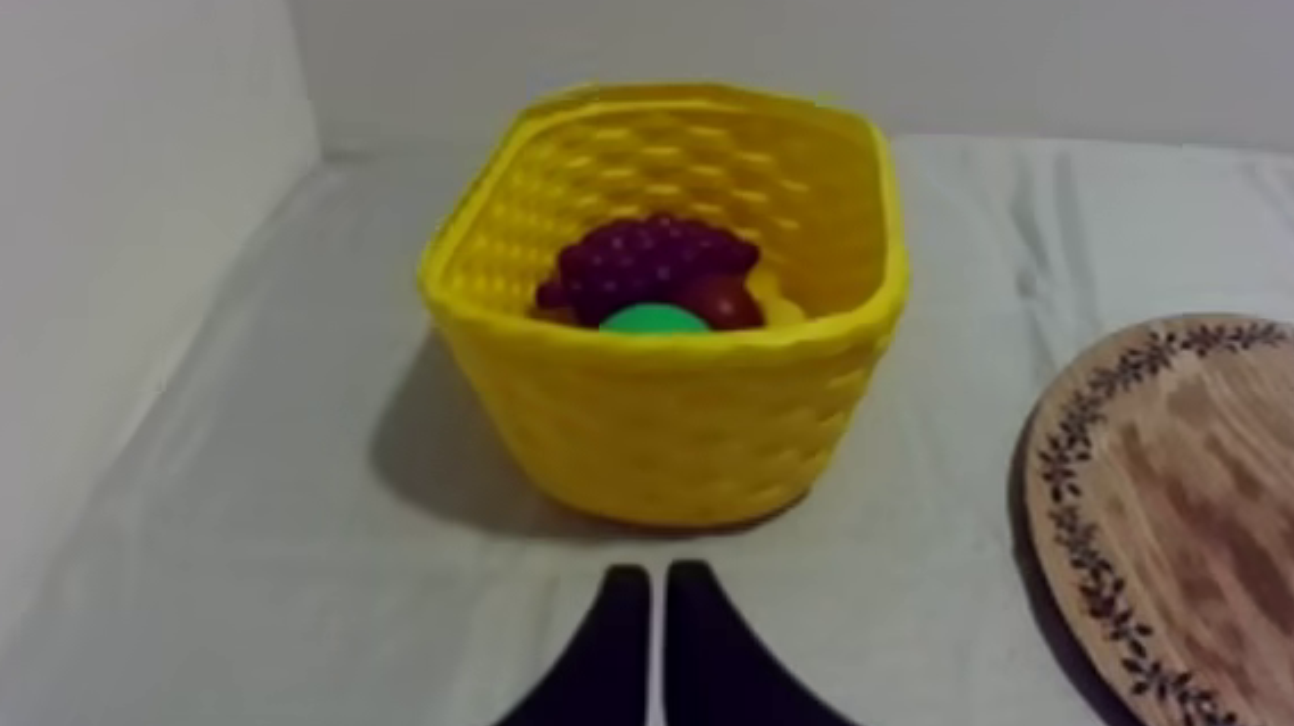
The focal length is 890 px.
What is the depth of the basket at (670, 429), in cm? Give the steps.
Actual span ~ 17.2 cm
Edges: (429, 306), (901, 306)
Apparent span = 901 - 429 = 472 px
Distance from the camera = focal length * actual span / apparent span = 890 * 17.2 / 472 = 32.4 cm
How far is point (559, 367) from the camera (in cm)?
30.8
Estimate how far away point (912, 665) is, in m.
0.301
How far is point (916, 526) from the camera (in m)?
0.352
